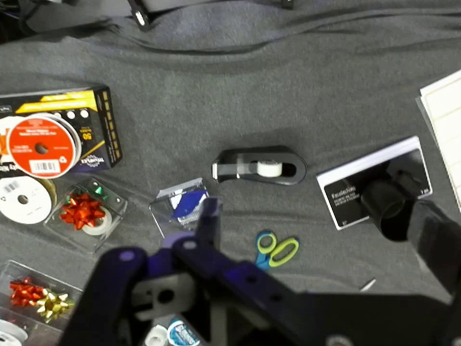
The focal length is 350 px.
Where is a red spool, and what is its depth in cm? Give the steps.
Position in the image: (43, 135)
Edges: (18, 167), (65, 128)
Span in pixels = sqrt((65 - 18)^2 + (167 - 128)^2) = 61 px
Actual span ≈ 9.7 cm
Distance = focal length * actual span / span in pixels = 350 * 9.7 / 61 = 55.7 cm
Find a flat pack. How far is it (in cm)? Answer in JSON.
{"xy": [344, 206], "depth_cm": 68.7}
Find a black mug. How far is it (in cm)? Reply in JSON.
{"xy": [385, 204], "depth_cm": 59.3}
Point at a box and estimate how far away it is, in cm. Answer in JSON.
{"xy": [92, 115], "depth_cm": 55.7}
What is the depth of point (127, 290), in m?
0.092
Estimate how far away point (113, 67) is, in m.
0.591
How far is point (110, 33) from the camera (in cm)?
57.6
